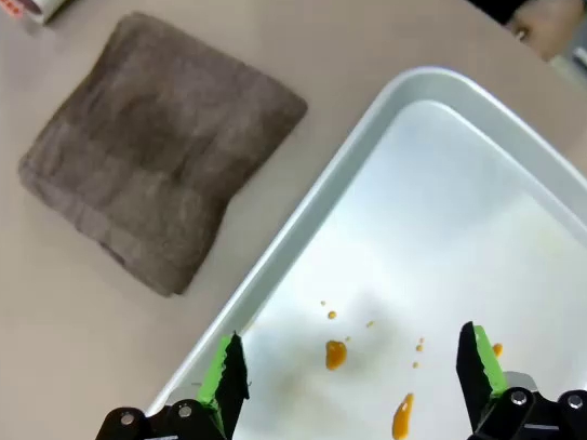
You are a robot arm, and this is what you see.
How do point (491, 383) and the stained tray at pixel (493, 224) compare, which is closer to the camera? point (491, 383)
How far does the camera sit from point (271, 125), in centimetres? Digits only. 25.1
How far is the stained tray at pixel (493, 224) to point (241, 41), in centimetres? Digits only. 22.6
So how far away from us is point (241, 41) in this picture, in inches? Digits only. 10.8
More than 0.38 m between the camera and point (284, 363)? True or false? false
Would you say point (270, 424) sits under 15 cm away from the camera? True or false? false
